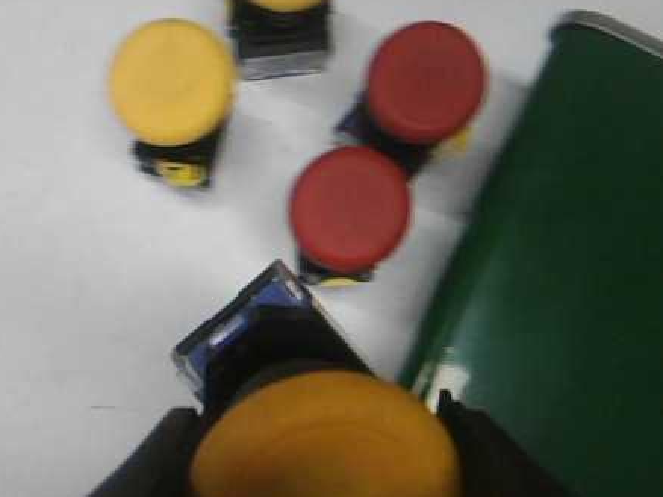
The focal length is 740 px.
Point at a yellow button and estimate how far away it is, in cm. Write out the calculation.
Location: (171, 79)
Edge pixels: (171, 18), (171, 146)
Size in pixels = 146 - 18 = 128 px
Actual size ≈ 3.8 cm
Depth = focal length × actual size / size in pixels = 740 × 3.8 / 128 = 22.0 cm
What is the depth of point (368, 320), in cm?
29.6
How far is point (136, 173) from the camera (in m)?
0.295
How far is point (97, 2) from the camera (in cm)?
29.9
